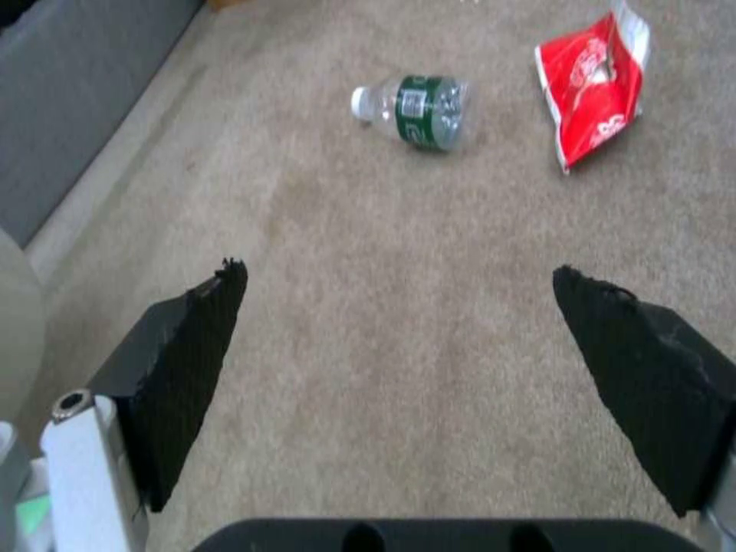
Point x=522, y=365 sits 0.307 m from the camera.
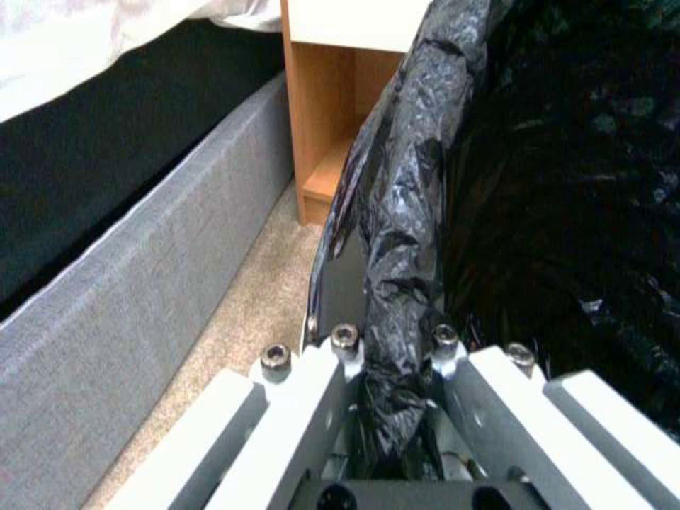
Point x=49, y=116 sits 0.335 m from the camera.
